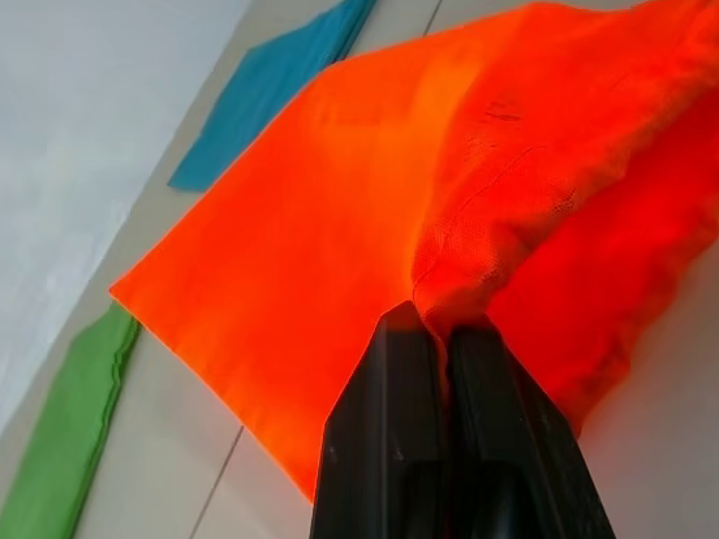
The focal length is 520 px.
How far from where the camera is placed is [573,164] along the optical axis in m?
0.086

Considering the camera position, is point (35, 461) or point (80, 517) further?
point (35, 461)

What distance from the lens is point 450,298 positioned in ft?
0.263

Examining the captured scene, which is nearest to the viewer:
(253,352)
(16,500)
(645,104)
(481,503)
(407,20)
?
(481,503)

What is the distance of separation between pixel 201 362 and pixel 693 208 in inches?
6.07

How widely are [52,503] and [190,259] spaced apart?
0.218 m

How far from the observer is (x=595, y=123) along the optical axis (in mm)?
93

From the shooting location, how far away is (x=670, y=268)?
101 mm

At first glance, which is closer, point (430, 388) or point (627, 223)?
point (430, 388)

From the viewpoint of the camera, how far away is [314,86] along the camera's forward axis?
0.732ft

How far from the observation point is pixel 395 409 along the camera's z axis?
0.065m

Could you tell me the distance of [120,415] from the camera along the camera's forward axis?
0.318 meters

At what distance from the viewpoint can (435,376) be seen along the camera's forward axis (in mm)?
70

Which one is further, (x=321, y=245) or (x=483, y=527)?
(x=321, y=245)

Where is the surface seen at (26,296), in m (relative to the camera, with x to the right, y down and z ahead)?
(-0.440, 0.036, 0.694)

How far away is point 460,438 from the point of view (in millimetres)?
65

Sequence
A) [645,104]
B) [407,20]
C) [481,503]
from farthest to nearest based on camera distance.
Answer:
[407,20]
[645,104]
[481,503]

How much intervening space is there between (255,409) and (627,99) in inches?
5.11

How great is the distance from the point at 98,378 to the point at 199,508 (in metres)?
0.190

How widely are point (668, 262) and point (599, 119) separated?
0.033 metres

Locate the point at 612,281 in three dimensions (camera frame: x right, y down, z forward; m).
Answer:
(0.051, 0.002, 0.101)

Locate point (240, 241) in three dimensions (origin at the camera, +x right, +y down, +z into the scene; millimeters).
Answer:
(-46, -11, 200)

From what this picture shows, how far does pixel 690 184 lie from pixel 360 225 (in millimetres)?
93
